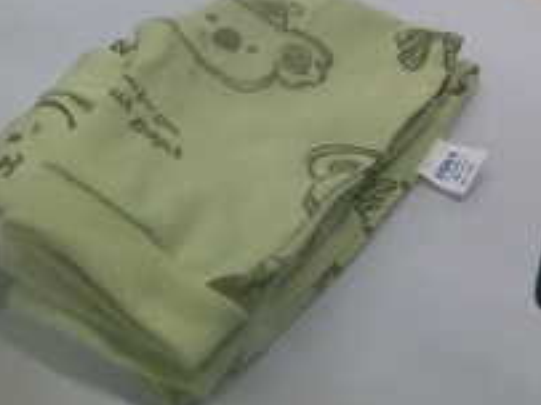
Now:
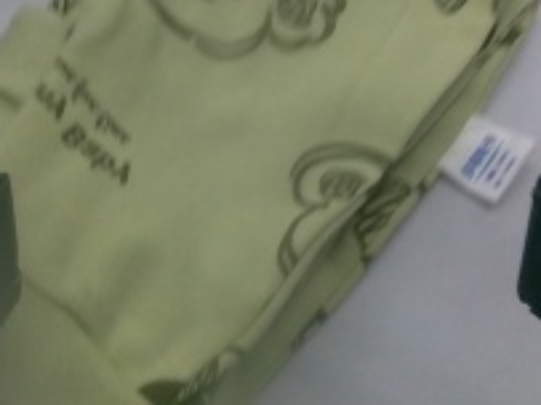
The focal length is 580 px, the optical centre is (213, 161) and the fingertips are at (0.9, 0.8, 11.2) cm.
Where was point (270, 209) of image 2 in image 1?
[291, 180]
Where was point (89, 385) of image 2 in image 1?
[165, 280]
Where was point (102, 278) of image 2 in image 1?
[169, 213]
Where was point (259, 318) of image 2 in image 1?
[294, 241]
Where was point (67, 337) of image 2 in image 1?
[146, 247]
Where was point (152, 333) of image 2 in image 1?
[210, 251]
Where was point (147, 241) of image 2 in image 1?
[201, 194]
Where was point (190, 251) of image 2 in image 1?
[234, 203]
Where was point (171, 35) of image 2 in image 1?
[205, 72]
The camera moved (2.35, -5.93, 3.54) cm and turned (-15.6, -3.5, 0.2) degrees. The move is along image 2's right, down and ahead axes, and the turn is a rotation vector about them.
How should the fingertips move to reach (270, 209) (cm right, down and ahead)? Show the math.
In image 1: (291, 180)
Lens distortion: small
Corrected for the turn = (291, 180) rotated by (15.6, 3.5, -0.2) degrees = (330, 18)
Disparity in y = 18 - 209 = -191 px
Pixels from centre = 18 - 161 = -143 px
Depth = (focal length * move down - pixels from centre * move ahead) / disparity = (580 * (-5.93) - (-143) * 3.54) / (-191) = (-3439.4 - (-506.22)) / (-191) = -2933.18 / (-191) = 15.4 cm
Right of the camera = (x - centre x) * depth / focal length = (270 - 213) * 15.4 / 580 = 1.5 cm
Down from the camera = (y - centre y) * depth / focal length = (209 - 161) * 15.4 / 580 = 1.3 cm
From the fingertips = (right, down, depth) - fingertips = (1.5, 1.3, 15.4) - (0.9, 0.8, 11.2) = (0.6, 0.5, 4.2) cm
Between the fingers? no
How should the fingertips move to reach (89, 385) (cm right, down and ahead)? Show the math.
In image 1: (165, 280)
Lens distortion: small
Corrected for the turn = (165, 280) rotated by (15.6, 3.5, -0.2) degrees = (201, 120)
Disparity in y = 120 - 385 = -265 px
Pixels from centre = 120 - 161 = -41 px
Depth = (focal length * move down - pixels from centre * move ahead) / disparity = (580 * (-5.93) - (-41) * 3.54) / (-265) = (-3439.4 - (-145.14)) / (-265) = -3294.26 / (-265) = 12.4 cm
Right of the camera = (x - centre x) * depth / focal length = (89 - 213) * 12.4 / 580 = -2.7 cm
Down from the camera = (y - centre y) * depth / focal length = (385 - 161) * 12.4 / 580 = 4.8 cm
From the fingertips = (right, down, depth) - fingertips = (-2.7, 4.8, 12.4) - (0.9, 0.8, 11.2) = (-3.6, 4.0, 1.2) cm
Between the fingers? no
